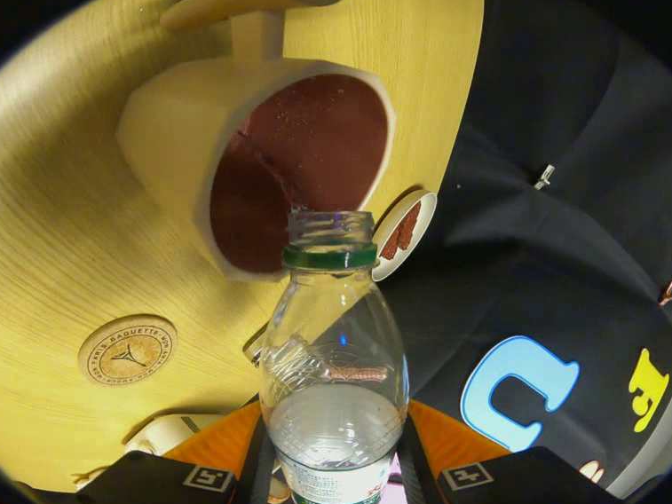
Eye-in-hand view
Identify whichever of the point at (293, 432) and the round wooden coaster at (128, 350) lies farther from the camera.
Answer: The round wooden coaster at (128, 350).
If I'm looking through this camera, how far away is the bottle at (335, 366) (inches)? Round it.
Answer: About 3 in.
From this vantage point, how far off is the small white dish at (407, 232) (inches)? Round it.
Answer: About 23 in.
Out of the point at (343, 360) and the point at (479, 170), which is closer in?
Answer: The point at (343, 360).
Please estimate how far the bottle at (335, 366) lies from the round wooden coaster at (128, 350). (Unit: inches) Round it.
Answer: About 10 in.
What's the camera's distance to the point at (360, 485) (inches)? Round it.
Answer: About 3 in.
